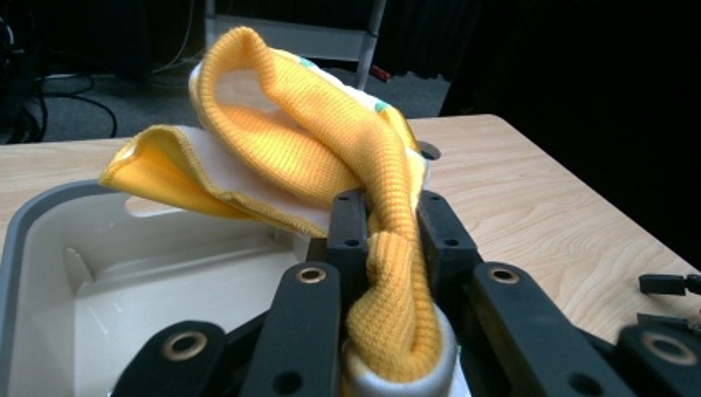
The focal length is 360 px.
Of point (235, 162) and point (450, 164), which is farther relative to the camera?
point (450, 164)

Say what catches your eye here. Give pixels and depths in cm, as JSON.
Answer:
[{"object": "grey plastic bin", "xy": [50, 248], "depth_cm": 23.5}]

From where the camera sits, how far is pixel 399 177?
96 millimetres

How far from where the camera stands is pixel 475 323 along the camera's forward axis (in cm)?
7.3

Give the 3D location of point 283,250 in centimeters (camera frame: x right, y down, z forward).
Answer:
(-6.4, 4.9, 34.4)

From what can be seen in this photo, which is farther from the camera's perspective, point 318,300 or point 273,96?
point 273,96

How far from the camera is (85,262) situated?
0.876ft

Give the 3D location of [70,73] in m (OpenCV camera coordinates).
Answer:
(-1.263, -0.564, 1.602)

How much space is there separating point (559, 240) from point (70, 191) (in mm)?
515

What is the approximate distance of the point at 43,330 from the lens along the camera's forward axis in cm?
20.8

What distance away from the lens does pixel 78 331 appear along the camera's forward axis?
0.252m

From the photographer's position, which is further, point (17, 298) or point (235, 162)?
point (17, 298)

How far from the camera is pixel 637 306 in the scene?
40.9cm

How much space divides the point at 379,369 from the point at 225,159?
0.088 m

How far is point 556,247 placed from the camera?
1.490 feet

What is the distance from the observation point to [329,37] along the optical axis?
1.718 m

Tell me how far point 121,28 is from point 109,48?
0.144 meters

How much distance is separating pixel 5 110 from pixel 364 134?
1.658m
